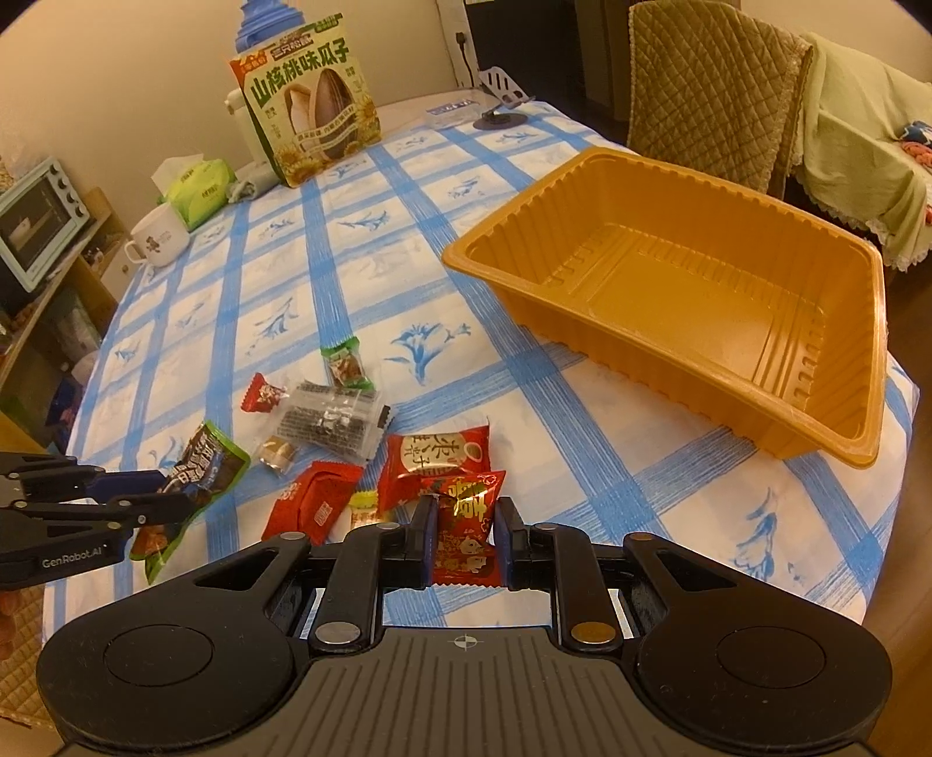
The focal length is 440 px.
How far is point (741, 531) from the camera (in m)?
0.191
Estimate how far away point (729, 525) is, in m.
0.195
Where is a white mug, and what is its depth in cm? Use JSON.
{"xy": [160, 237], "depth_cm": 52.2}
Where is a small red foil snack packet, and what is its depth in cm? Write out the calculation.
Pixel: (415, 456)
Endpoints: (381, 473), (489, 462)
Apparent span = √((489 - 381)² + (473 - 462)²) = 109 px
Physical span ≈ 6.0 cm
Distance from the camera = focal length · physical span / apparent span = 440 · 6.0 / 109 = 24.2 cm
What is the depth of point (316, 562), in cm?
8.3
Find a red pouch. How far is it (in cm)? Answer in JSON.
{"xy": [260, 398], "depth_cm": 29.0}
